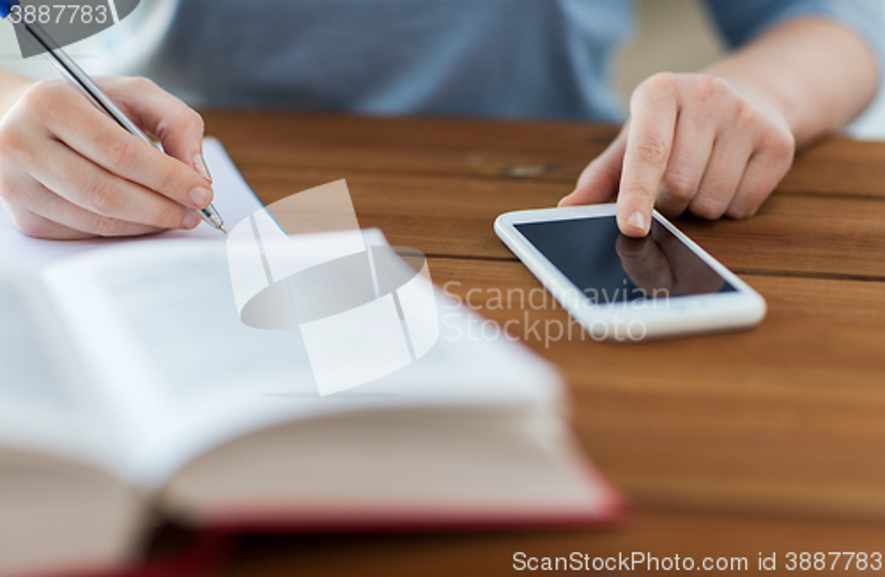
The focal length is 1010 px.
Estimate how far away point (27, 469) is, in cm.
27.7
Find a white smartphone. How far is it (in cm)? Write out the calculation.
Location: (627, 275)
Edges: (496, 229), (761, 317)
Span in pixels = √((761 - 496)² + (317 - 229)²) = 279 px
Actual span ≈ 10.3 cm
Depth = focal length × actual span / span in pixels = 1010 × 10.3 / 279 = 37.3 cm
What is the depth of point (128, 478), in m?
0.271
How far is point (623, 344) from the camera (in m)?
0.343
